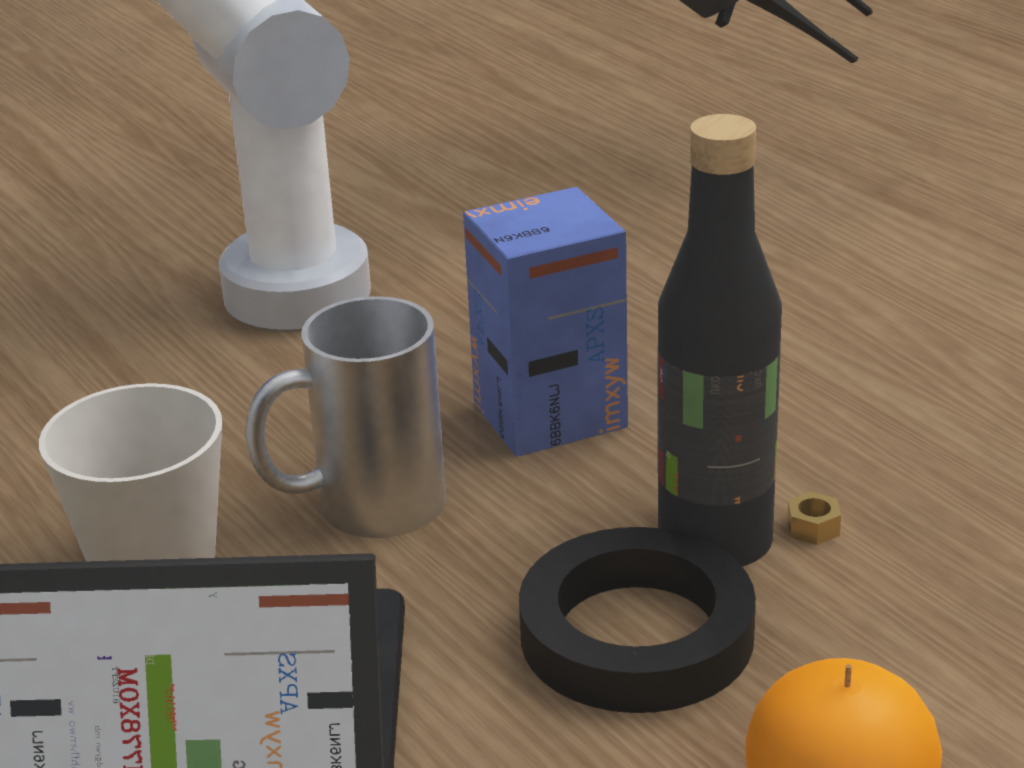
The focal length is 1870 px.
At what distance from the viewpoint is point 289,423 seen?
3.581 feet

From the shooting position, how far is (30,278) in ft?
4.141

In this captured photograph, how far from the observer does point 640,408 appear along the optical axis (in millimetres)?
1090

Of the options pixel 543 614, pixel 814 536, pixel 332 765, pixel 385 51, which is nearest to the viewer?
pixel 332 765

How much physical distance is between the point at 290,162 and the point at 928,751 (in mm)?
568

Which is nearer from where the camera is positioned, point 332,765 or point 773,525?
point 332,765

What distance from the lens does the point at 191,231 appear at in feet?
4.309

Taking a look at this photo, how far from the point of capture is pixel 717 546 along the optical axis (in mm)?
947

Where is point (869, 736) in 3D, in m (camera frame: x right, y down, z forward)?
(0.142, 0.140, 0.745)

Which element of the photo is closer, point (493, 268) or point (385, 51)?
point (493, 268)

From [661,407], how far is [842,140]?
1.765 feet

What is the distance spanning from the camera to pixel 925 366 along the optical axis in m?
1.117

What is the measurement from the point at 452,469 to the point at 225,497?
0.126 m

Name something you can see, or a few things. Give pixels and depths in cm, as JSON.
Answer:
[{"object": "box", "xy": [547, 319], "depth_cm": 101.4}]

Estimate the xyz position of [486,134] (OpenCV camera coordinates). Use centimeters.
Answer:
(-2.0, -19.1, 143.7)

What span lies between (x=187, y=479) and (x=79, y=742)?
0.899ft

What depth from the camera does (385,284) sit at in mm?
1234

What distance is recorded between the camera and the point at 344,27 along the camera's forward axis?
5.409 ft
